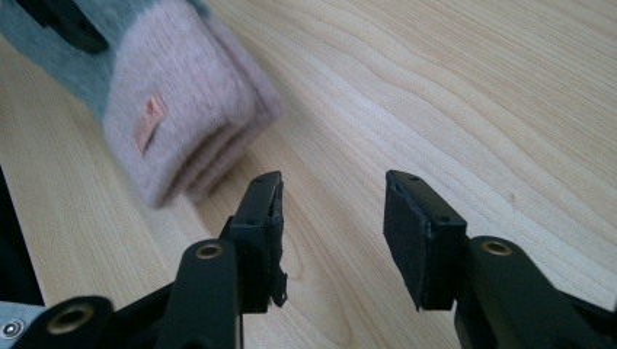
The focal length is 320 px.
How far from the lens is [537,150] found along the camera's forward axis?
15.6cm

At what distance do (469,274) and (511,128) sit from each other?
5.03 inches

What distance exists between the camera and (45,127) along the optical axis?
8.65 inches

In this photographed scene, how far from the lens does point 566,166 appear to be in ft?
0.496

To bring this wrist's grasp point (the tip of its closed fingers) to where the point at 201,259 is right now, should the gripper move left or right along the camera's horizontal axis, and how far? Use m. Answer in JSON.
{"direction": "left", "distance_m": 0.031}

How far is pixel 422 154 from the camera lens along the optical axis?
165mm

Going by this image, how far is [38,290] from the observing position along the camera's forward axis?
0.607 ft

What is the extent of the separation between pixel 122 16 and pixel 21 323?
17.7 cm

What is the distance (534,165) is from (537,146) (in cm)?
1.1

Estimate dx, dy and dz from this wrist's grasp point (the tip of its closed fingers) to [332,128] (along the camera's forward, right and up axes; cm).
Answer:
(6.8, 0.5, 3.5)

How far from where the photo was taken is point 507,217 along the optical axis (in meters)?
0.146

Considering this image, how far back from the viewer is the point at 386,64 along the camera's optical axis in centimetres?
19.3

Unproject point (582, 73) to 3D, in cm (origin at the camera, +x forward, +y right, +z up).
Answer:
(16.9, 14.9, 5.5)

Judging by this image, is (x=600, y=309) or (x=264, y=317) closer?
(x=600, y=309)

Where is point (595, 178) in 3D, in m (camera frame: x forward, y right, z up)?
(0.147, 0.135, -0.001)

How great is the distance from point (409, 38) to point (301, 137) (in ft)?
0.311

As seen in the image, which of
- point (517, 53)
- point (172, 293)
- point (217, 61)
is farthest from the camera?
point (517, 53)

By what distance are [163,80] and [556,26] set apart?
0.219 m

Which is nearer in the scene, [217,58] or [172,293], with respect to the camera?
[172,293]

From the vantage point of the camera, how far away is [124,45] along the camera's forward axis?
0.481 ft

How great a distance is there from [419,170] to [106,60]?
167 mm

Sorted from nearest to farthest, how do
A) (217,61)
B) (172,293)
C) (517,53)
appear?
(172,293) → (217,61) → (517,53)

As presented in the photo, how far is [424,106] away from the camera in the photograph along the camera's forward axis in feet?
0.579

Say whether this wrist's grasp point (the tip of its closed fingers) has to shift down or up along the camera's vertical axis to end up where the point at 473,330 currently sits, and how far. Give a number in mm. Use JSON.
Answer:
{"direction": "down", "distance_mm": 24}

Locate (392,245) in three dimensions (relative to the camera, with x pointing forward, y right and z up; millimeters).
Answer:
(96, 26, -21)

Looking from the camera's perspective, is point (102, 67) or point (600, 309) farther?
point (102, 67)

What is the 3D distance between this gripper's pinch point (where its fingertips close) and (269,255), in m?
0.042
